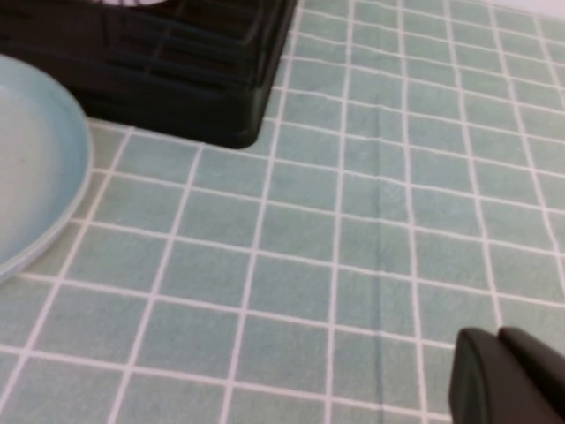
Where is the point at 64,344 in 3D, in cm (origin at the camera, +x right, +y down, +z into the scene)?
(-10.2, 6.2, 26.0)

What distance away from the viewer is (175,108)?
350 millimetres

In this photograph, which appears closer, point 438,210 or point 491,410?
point 491,410

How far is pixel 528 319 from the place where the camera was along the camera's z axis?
0.319 meters

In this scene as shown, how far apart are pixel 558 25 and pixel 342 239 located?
400 mm

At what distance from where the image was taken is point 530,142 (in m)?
0.430

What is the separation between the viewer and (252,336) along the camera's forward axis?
0.917ft

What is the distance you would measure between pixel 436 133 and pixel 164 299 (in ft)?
0.821

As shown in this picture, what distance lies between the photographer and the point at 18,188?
1.011ft

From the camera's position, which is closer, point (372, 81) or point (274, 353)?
point (274, 353)

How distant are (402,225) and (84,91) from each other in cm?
22.6

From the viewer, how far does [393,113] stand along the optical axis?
1.381 feet

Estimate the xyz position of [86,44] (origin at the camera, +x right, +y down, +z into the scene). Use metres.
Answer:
(-0.130, -0.119, 0.370)

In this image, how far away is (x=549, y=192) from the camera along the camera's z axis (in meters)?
0.397

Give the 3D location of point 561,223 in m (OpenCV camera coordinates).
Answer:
(0.201, 0.004, 0.378)

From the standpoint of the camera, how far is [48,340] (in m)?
0.261

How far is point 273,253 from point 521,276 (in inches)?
6.28

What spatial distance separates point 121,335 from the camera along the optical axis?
268 mm

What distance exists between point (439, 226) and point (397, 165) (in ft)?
0.186

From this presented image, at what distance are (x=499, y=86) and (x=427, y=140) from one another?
0.379 ft

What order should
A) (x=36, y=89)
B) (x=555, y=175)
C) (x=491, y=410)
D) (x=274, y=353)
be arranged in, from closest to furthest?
(x=491, y=410), (x=274, y=353), (x=36, y=89), (x=555, y=175)

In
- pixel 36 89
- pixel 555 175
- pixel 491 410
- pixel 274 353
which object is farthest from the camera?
pixel 555 175

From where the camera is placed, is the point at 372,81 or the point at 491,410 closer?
the point at 491,410
